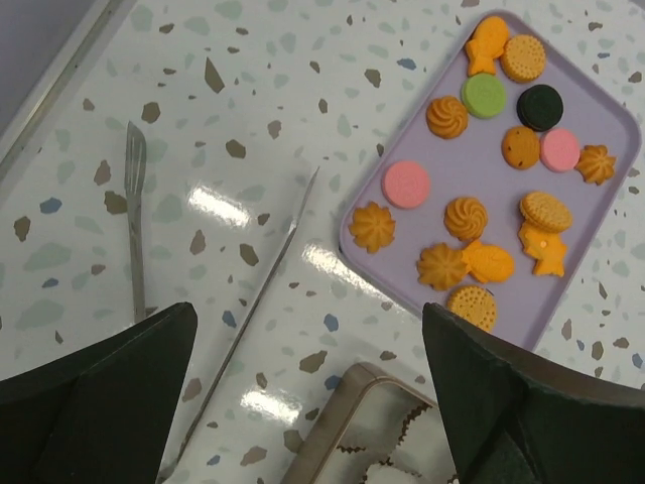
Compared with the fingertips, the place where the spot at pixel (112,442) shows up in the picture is lower.
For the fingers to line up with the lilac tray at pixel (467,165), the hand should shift 14.3 cm to the right.
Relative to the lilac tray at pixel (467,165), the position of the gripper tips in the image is lower.
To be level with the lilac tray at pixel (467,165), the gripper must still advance 22.7 cm.
